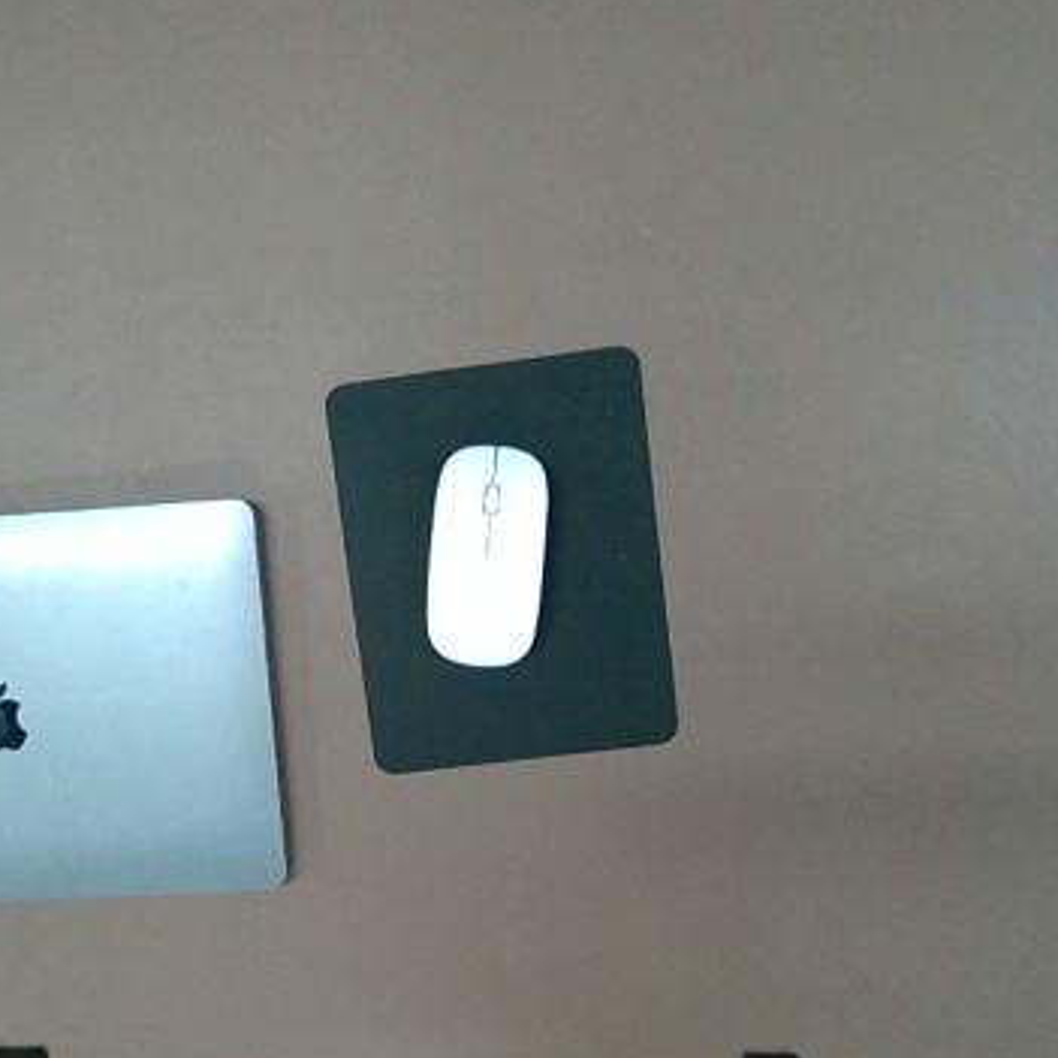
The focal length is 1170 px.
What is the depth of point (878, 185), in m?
0.583
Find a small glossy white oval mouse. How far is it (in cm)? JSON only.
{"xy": [495, 504], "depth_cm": 60.1}
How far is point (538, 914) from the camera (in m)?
0.644
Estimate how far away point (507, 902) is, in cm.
64.4
